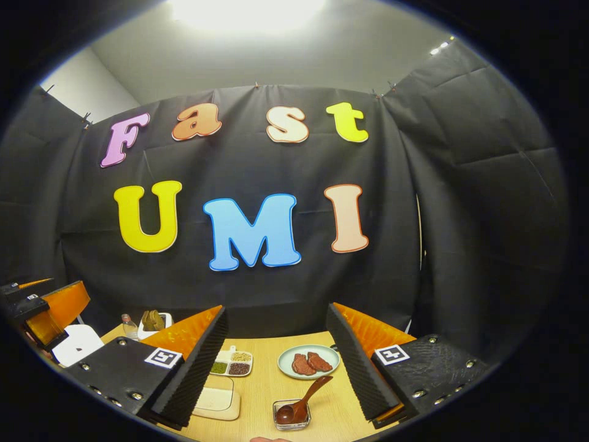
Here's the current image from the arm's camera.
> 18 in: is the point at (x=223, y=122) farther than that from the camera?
Yes.
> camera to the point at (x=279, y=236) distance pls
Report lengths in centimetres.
74.9 cm.
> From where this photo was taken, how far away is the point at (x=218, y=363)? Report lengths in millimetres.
472 mm.
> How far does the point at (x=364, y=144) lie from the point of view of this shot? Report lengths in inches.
33.8 in.
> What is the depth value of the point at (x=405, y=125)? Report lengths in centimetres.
84.6 cm.
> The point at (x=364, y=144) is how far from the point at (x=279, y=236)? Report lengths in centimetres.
65.1 cm.
